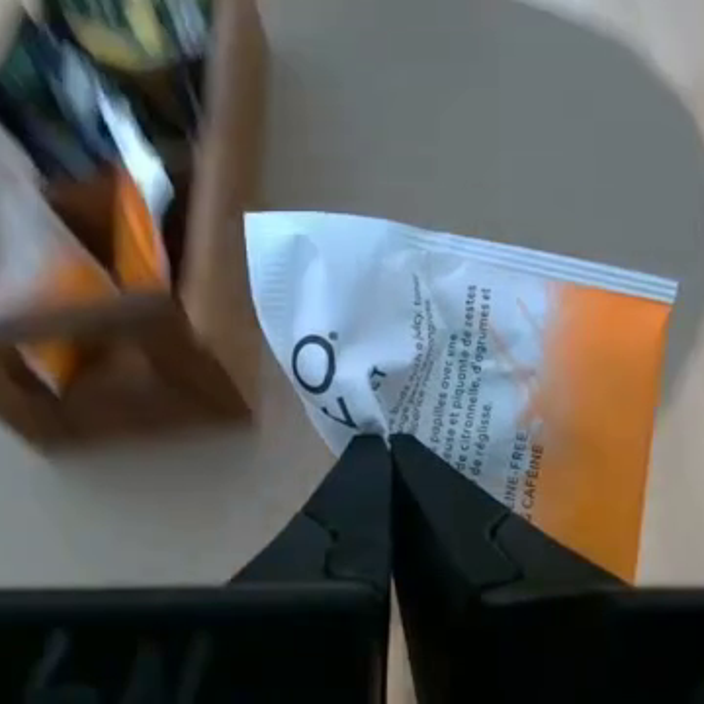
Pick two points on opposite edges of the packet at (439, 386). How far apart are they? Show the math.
Actual span ≈ 6.9 cm
Endpoints: (275, 354), (653, 429)
Span in the image = √((653 − 275)² + (429 − 354)²) = 385 px
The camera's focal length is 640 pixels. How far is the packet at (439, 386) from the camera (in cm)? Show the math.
Depth = focal length × actual span ÷ span in the image = 640 × 6.9 ÷ 385 = 11.5 cm
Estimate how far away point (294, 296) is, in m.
0.108
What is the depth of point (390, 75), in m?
0.303
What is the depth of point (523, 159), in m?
0.252
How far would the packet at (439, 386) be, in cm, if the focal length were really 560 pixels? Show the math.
Depth = focal length × actual span ÷ span in the image = 560 × 6.9 ÷ 385 = 10.0 cm
